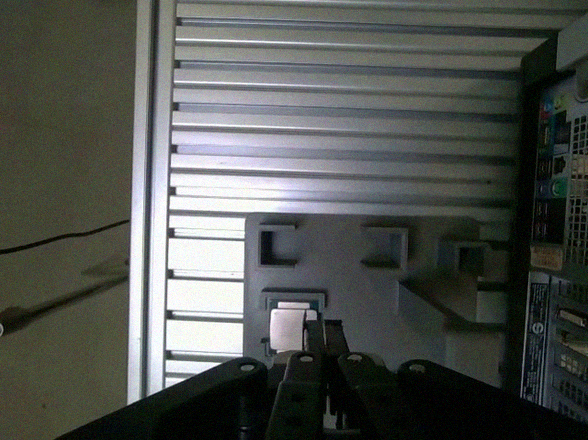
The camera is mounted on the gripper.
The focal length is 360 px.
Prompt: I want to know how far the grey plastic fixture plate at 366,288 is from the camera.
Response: 33.8 centimetres, roughly.

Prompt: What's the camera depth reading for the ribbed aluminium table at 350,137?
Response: Around 34.0 centimetres.

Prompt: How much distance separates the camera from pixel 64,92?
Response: 115.5 centimetres or so.

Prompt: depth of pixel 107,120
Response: That's 115.7 centimetres.

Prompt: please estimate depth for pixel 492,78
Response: Maybe 33.4 centimetres.

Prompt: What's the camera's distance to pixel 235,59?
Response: The camera is 33.8 centimetres from pixel 235,59.

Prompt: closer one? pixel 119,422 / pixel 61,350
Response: That would be pixel 119,422.

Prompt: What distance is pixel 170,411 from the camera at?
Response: Depth: 8.7 centimetres.

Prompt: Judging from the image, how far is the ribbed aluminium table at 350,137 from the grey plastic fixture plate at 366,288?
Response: Just about 14.1 centimetres.

